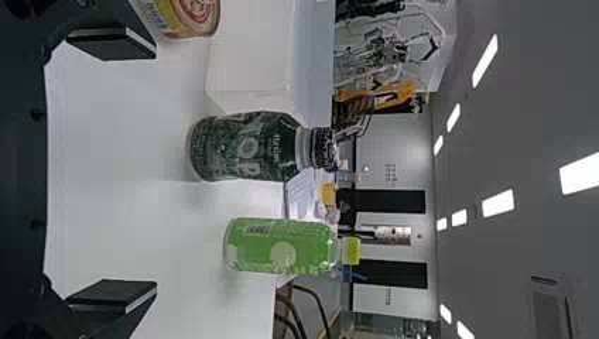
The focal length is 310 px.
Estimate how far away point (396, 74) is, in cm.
451.4
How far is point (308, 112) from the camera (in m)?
0.549
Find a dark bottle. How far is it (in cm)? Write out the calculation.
Location: (254, 144)
Endpoints: (188, 146), (335, 146)
Apparent size = 335 - 188 = 147 px
Real size: about 13.7 cm
Depth = focal length * real size / apparent size = 310 * 13.7 / 147 = 28.9 cm
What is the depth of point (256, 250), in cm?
34.2
